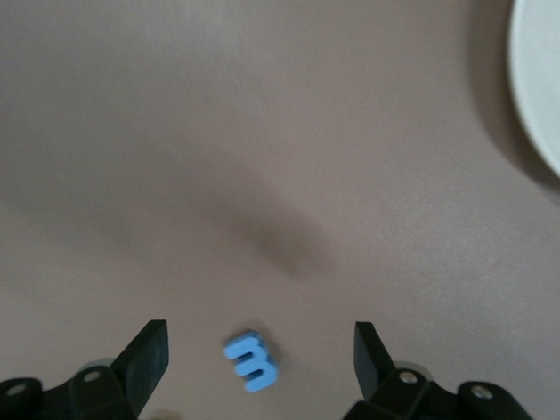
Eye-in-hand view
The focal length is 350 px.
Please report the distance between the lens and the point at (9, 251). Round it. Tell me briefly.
Its depth is about 9 in.

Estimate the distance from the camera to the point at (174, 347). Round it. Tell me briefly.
9 in.

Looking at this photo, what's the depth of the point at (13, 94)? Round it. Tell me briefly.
8 in from the camera.

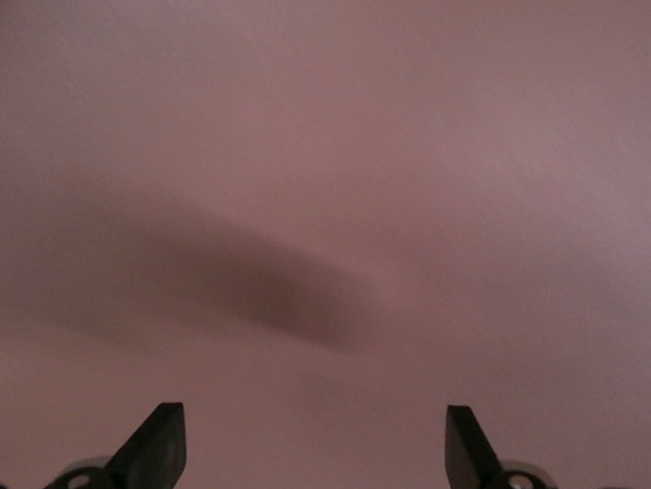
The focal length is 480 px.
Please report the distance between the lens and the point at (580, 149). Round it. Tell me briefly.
Its depth is about 7 in.

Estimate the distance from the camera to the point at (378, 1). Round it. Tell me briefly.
7 in.

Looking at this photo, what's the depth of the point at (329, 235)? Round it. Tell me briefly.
8 in from the camera.

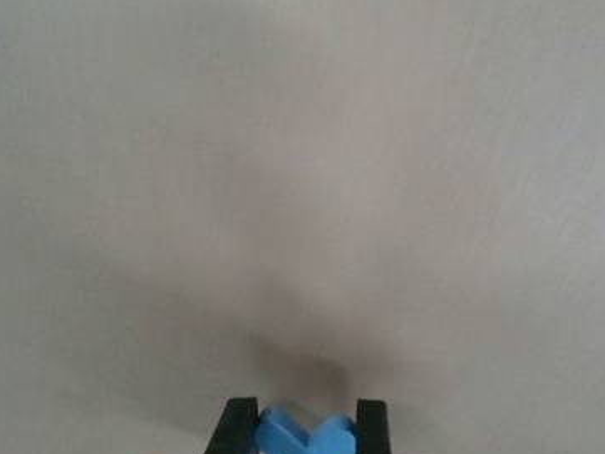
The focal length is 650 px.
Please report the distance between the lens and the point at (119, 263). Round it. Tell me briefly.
Its depth is about 7 in.

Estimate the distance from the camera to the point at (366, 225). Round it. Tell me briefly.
6 in.

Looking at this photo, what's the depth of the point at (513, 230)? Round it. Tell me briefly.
6 in from the camera.

